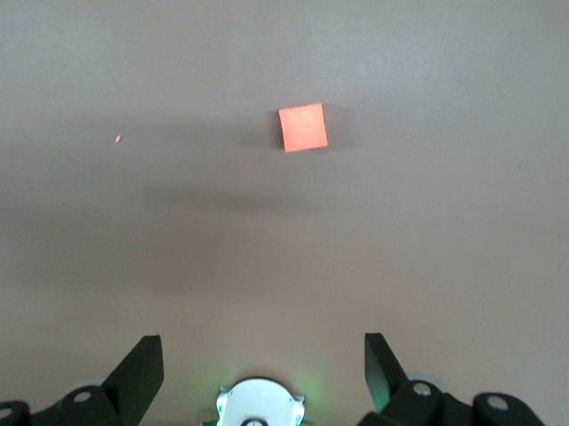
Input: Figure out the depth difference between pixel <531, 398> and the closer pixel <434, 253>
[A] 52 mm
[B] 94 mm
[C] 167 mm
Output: B
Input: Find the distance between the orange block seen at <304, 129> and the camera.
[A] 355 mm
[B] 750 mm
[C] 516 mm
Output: C
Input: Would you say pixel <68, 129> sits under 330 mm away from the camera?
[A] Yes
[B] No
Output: B
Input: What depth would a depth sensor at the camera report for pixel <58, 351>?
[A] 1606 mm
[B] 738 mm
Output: B
